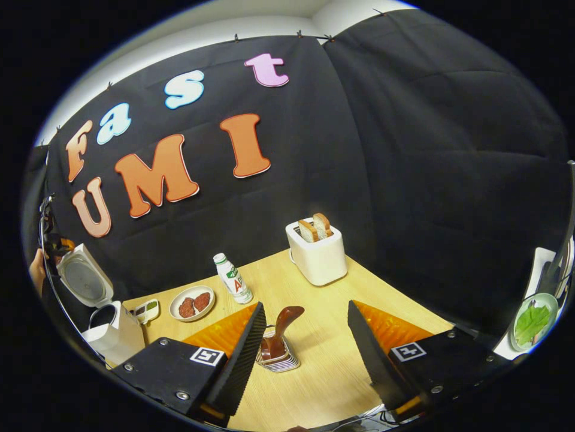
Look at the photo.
> How much farther from the viewer is the surface at [374, 117] than the surface at [324, 275]?
210mm
> Which is nearest the camera out of the surface at [153, 198] and the spot near [280, 362]?
the spot near [280, 362]
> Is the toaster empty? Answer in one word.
No
> please estimate depth for the spot near [282, 329]
240mm
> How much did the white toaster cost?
The photo can't show what the toaster cost.
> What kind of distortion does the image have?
It has a strong fisheye distortion, with a curved view and dark corners.
